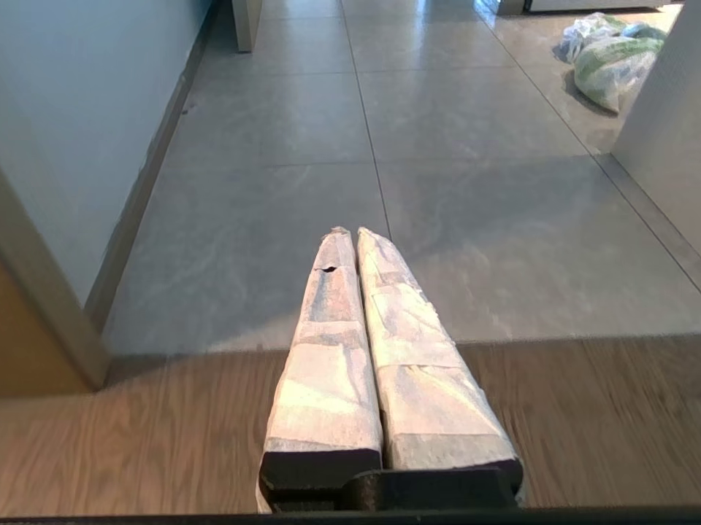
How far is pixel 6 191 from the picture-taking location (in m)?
0.569

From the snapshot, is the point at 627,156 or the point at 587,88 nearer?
the point at 627,156

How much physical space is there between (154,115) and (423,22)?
1406mm

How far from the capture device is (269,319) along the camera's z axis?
932 mm

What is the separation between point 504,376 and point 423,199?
1.717 feet

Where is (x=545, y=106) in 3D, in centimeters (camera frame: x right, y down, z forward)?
(63.0, -50.8, 161.0)

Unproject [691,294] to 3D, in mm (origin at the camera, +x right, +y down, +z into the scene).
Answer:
(694, 66, 1027)

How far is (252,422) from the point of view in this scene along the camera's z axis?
77.6 centimetres

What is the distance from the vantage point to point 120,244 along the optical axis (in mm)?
1003

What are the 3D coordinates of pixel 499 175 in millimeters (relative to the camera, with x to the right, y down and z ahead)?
(396, -233, 1313)

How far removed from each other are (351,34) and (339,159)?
98.4 centimetres

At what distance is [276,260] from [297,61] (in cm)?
111.4

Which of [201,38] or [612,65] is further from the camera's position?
[201,38]

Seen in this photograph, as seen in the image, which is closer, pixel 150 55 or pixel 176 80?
pixel 150 55

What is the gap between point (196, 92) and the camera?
5.362 feet

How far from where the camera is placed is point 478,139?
4.755ft

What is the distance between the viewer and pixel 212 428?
30.17 inches

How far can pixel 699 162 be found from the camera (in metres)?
1.100

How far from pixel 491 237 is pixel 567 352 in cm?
32.5

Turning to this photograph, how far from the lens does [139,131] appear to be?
1173mm

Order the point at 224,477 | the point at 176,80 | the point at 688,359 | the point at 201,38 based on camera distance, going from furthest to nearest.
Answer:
1. the point at 201,38
2. the point at 176,80
3. the point at 688,359
4. the point at 224,477

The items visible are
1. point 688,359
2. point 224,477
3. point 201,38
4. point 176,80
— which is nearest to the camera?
point 224,477

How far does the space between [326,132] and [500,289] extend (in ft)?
2.450
